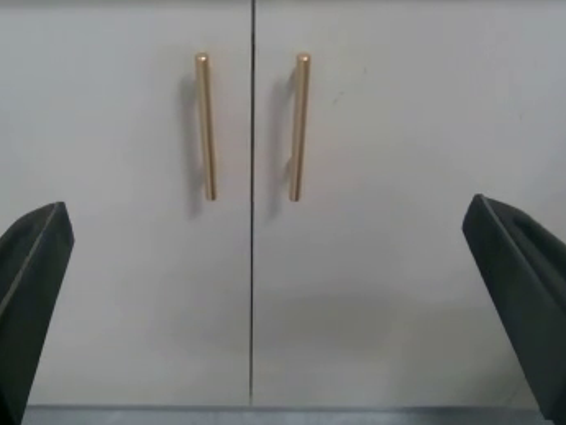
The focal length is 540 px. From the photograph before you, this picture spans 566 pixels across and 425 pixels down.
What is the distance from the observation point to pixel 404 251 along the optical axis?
22.96 inches

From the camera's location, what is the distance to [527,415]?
92.7cm

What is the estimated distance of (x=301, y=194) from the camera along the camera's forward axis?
0.519 metres

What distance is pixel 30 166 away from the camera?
18.65 inches

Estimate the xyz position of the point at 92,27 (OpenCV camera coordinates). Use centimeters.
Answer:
(-14.3, -13.9, 39.2)

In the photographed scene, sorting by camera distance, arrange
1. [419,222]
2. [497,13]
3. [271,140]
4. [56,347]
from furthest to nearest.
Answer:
[56,347]
[419,222]
[271,140]
[497,13]

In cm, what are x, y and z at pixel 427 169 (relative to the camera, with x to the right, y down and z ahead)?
(13.1, -3.9, 50.9)

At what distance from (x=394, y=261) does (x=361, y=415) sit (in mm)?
426

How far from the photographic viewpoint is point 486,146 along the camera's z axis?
497 millimetres

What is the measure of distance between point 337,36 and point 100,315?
42.4 centimetres

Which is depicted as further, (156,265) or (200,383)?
(200,383)

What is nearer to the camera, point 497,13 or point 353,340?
point 497,13

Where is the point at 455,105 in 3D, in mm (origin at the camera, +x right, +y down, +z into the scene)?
(141, -88, 465)

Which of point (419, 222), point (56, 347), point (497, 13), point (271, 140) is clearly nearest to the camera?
point (497, 13)

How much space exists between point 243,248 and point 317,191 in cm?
10.5

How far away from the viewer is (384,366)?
735 millimetres

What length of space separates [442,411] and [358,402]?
0.673 feet

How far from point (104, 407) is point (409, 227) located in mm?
622

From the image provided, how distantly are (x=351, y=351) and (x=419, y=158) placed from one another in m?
0.313

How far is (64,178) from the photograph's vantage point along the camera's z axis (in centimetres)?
48.5

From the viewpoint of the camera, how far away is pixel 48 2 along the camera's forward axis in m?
0.378

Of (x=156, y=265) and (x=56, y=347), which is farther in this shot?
(x=56, y=347)

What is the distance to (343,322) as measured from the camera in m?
0.663
